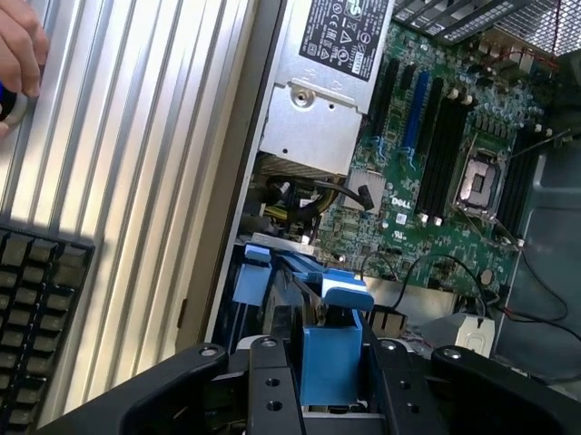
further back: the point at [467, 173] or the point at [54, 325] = The point at [467, 173].
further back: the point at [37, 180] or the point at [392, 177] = The point at [392, 177].
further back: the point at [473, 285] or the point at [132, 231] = The point at [473, 285].
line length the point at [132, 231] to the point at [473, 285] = 42.4 cm.
